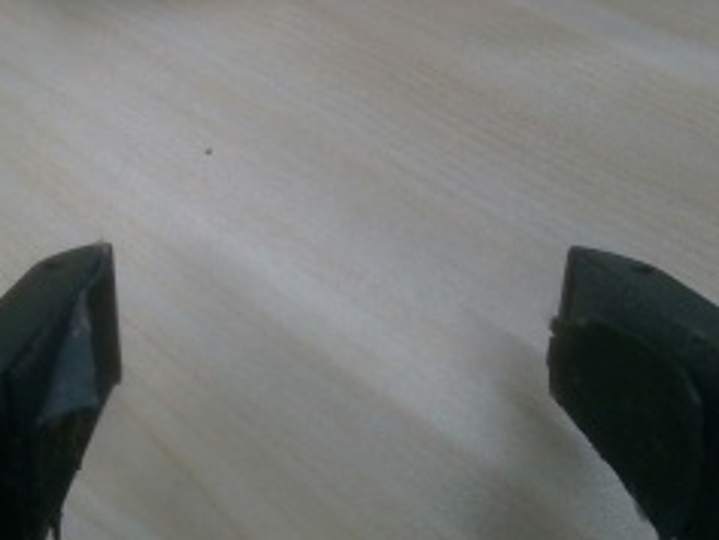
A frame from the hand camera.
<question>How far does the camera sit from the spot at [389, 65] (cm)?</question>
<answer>14.9 cm.</answer>
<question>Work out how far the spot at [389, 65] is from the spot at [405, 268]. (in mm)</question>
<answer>49 mm.</answer>
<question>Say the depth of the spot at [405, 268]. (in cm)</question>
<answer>13.1 cm.</answer>
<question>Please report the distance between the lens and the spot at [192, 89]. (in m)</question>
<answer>0.146 m.</answer>
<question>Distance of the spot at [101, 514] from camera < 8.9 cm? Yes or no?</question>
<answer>No.</answer>
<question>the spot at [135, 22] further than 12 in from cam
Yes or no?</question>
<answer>No.</answer>
